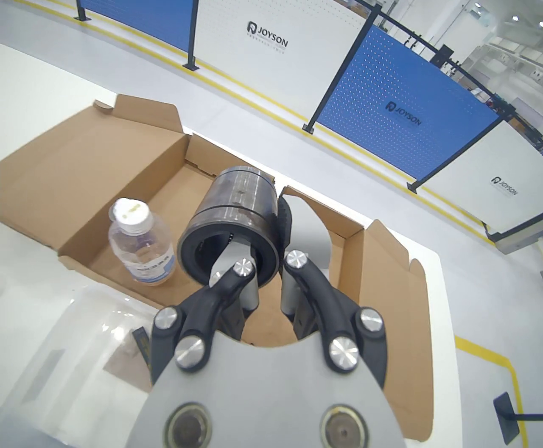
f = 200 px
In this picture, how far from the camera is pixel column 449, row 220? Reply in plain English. It's about 7.5 feet away.
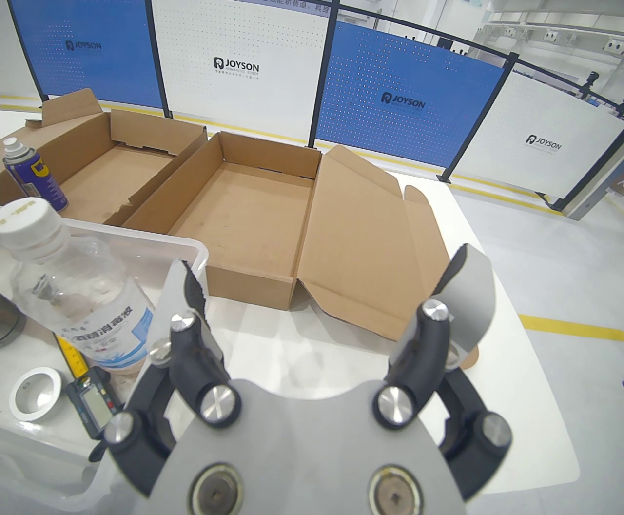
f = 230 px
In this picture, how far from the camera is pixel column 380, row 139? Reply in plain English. It's about 7.2 feet away.
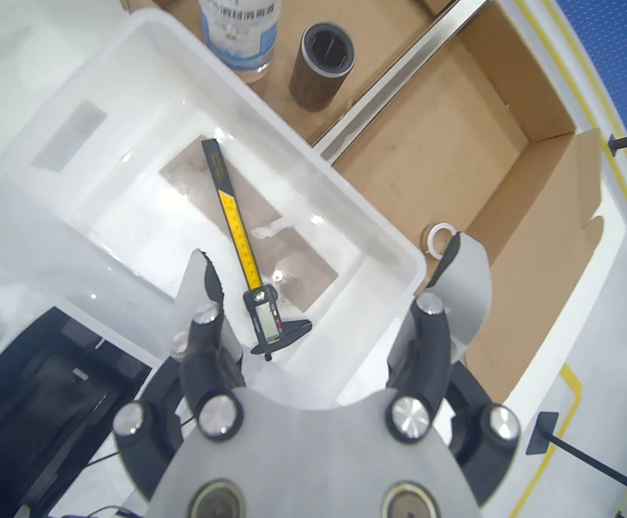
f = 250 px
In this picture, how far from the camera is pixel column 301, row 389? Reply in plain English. It's about 0.9 feet away.
